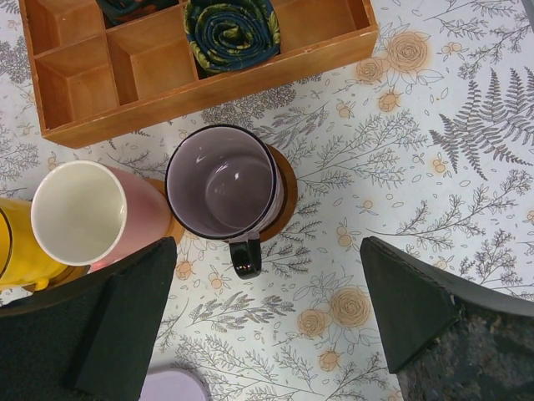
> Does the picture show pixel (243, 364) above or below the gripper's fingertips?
Below.
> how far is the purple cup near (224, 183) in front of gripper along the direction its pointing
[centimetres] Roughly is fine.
15 centimetres.
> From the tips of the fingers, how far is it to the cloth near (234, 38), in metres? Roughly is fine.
0.25 metres.
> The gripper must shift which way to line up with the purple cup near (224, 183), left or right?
Left.
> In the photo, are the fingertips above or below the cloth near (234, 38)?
Below.
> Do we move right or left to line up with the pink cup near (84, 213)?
Left.
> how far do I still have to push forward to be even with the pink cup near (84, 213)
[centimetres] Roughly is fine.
10 centimetres.
